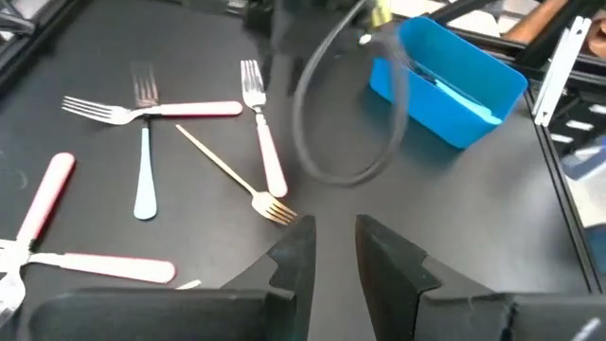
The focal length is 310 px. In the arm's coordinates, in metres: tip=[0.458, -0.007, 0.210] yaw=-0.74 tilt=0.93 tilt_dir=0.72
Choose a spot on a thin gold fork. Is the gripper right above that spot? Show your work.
Thin gold fork: pixel (232, 175)
Going straight down, the gripper lands at: (283, 316)
Gap right in the picture: about -0.064 m
Gap up in the picture: about 0.142 m
Picture right, in the arm's axes = (cos(yaw), sin(yaw)) = (cos(-0.74), sin(-0.74)) = (0.738, -0.674)
Picture up, in the arm's axes = (-sin(yaw), cos(yaw)) = (0.674, 0.738)
Move = gap right * picture right + gap up * picture up = -0.064 * (0.738, -0.674) + 0.142 * (0.674, 0.738) = (0.048, 0.148) m
New position = tip + move = (0.458, -0.007) + (0.048, 0.148) = (0.506, 0.141) m
Length of the move = sqrt(0.048^2 + 0.148^2) = 0.156 m
Lined up (within 0.02 m)? 0.156 >= 0.02, so no
